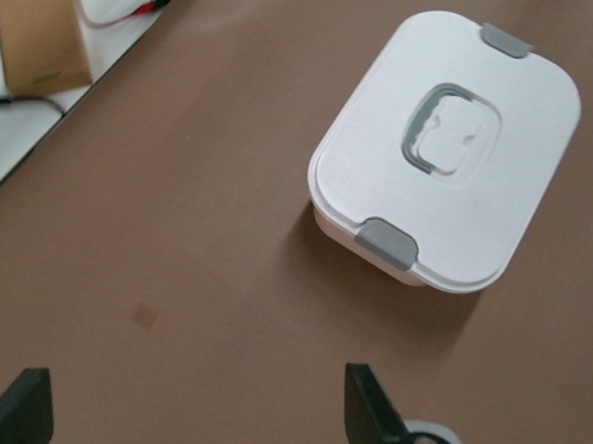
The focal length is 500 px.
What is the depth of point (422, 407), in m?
0.613
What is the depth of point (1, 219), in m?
0.700
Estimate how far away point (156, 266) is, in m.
0.677
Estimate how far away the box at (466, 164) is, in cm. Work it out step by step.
True span ≈ 23.9 cm
Edge pixels: (354, 94), (536, 208)
Span in the image = √((536 - 354)² + (208 - 94)²) = 215 px
Distance from the camera = focal length × true span / span in the image = 500 × 23.9 / 215 = 55.6 cm
